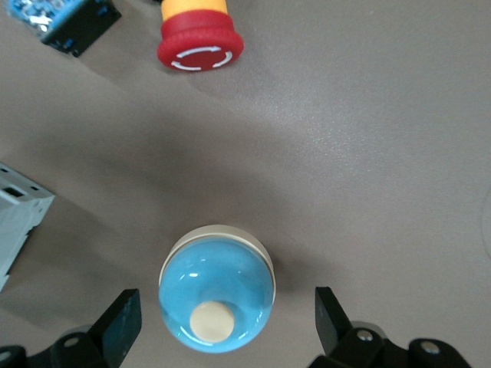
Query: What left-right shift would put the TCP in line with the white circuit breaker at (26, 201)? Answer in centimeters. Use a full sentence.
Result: Lining my fingers up with the white circuit breaker at (26, 201) takes a sideways move of 9.4 cm left.
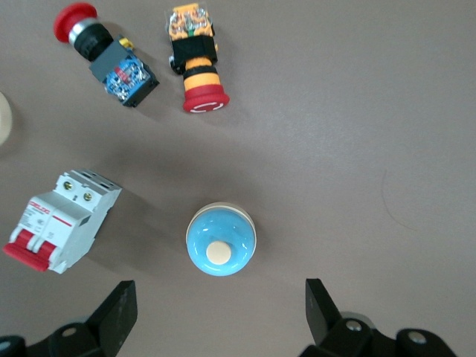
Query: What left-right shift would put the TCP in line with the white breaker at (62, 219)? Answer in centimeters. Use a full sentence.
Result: Lining my fingers up with the white breaker at (62, 219) takes a sideways move of 11.6 cm left.
